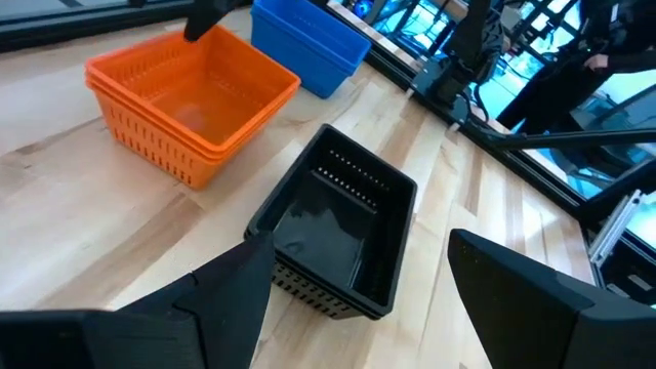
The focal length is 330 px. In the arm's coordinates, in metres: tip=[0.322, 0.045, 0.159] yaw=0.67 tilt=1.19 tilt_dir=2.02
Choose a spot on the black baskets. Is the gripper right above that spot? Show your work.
Black baskets: at (338, 226)
Where the gripper would land: below the picture
Gap right in the picture: about 0.078 m
Gap up in the picture: about 0.144 m
Picture right, in the arm's axes = (cos(yaw), sin(yaw)) = (cos(0.67), sin(0.67)) = (0.784, 0.621)
Picture up, in the arm's axes = (-sin(yaw), cos(yaw)) = (-0.621, 0.784)
Move = gap right * picture right + gap up * picture up = 0.078 * (0.784, 0.621) + 0.144 * (-0.621, 0.784) = (-0.028, 0.161) m
Target = tip + move = (0.322, 0.045) + (-0.028, 0.161) = (0.294, 0.206) m
Distance to move = sqrt((-0.028)^2 + 0.161^2) = 0.163 m
Lined up (within 0.02 m)? 0.163 >= 0.02, so no
